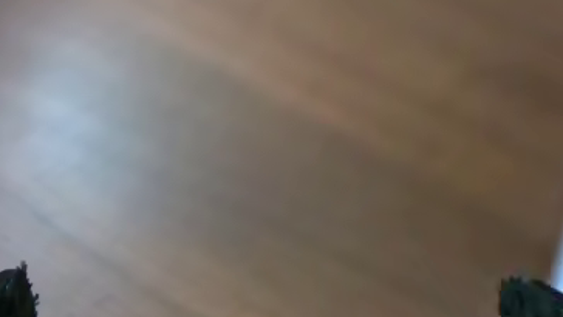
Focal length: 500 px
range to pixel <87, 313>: 30.9 cm.
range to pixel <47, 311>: 30.7 cm.
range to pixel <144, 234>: 32.5 cm.
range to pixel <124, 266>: 31.9 cm.
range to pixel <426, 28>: 39.4 cm.
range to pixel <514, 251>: 35.4 cm.
